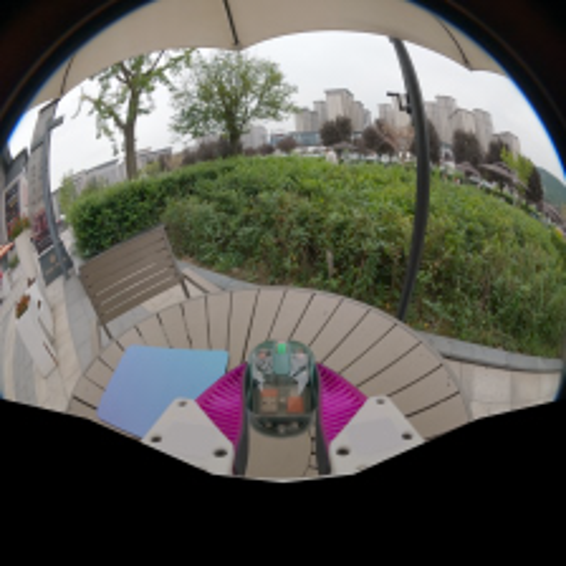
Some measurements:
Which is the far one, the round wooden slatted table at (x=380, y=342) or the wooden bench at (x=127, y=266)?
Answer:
the wooden bench
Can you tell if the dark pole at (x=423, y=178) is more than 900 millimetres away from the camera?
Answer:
no
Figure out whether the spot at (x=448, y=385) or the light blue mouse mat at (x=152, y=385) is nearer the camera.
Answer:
the spot at (x=448, y=385)
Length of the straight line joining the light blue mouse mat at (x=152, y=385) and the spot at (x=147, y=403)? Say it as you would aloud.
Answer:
forty-one millimetres
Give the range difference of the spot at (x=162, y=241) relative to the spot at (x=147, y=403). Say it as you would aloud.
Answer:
six hundred twenty-five millimetres
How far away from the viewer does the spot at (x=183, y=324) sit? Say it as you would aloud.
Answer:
four hundred eighty-three millimetres
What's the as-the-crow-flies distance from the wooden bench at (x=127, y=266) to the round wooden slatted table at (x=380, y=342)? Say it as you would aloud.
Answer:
nine hundred eighty-seven millimetres
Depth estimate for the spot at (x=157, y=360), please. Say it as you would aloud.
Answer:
three hundred eighty-one millimetres
